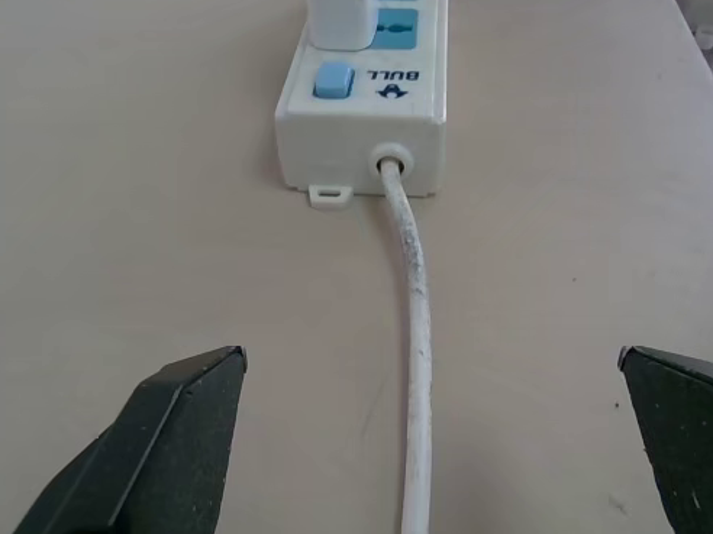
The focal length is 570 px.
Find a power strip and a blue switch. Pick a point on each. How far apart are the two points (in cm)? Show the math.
Power strip: pixel (352, 109), depth ~ 18.9 cm
Blue switch: pixel (336, 75), depth ~ 19.4 cm
Gap in the image plane ~ 1.5 cm
Depth gap = 19.4 - 18.9 = 0.5 cm
Total distance = sqrt(gap in the image plane**2 + depth gap**2) = sqrt(1.5**2 + 0.5**2) = 1.6 cm
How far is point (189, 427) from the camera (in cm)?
7.6
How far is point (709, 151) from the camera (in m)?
0.229
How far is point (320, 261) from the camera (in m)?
0.195
